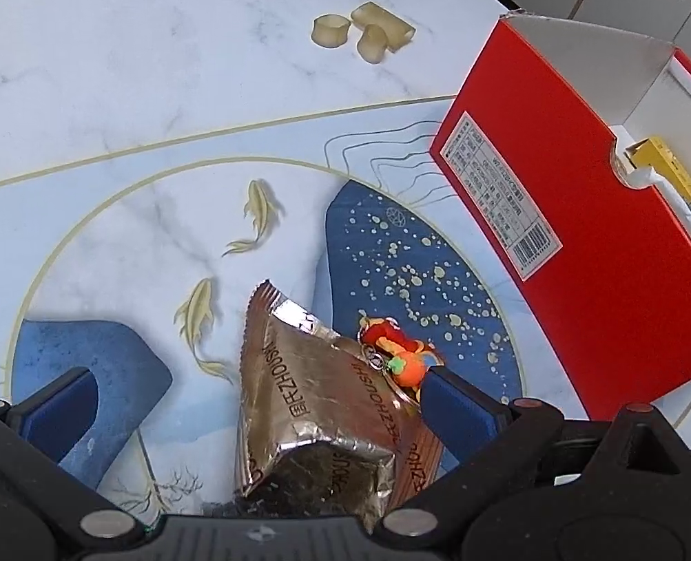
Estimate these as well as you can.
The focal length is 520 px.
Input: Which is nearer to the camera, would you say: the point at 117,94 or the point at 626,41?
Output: The point at 117,94
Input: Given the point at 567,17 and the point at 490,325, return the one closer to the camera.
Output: The point at 490,325
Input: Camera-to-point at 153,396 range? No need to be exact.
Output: Around 201 millimetres
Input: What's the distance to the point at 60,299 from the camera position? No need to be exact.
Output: Around 207 millimetres
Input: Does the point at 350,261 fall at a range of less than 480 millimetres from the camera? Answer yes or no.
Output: Yes
